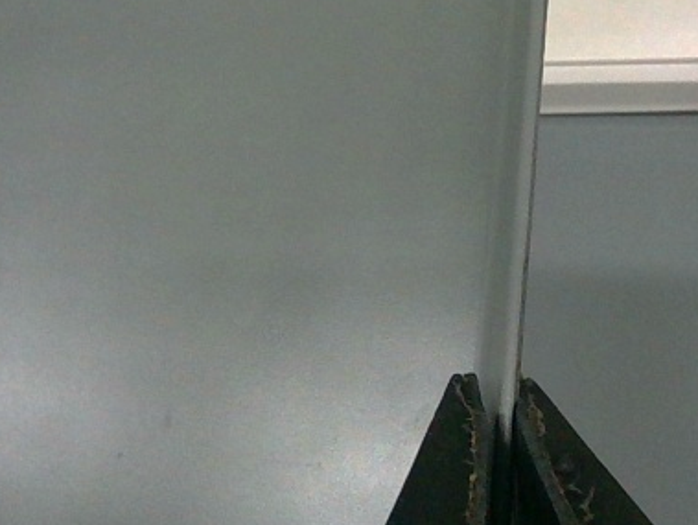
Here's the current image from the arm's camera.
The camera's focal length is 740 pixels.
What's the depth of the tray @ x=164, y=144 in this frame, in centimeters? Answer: Approx. 14.7 cm
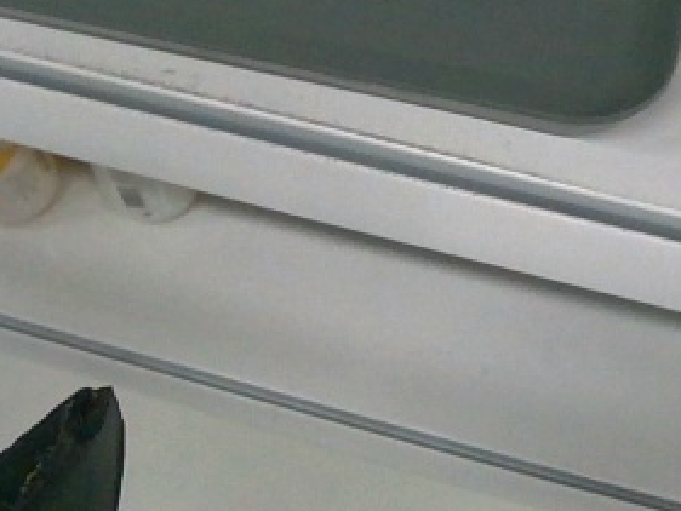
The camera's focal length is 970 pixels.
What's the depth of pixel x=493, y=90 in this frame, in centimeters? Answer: Approx. 31.0 cm
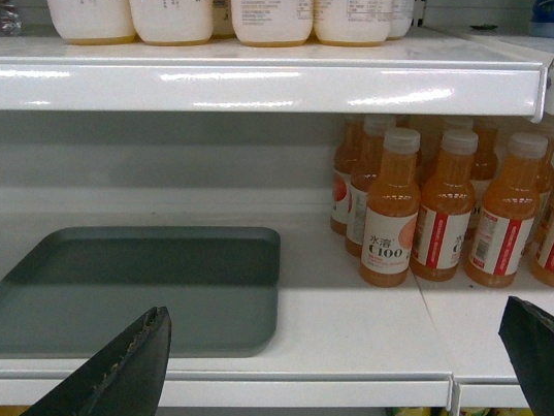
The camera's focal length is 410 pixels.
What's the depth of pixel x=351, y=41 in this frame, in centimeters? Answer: Approx. 32.0 cm
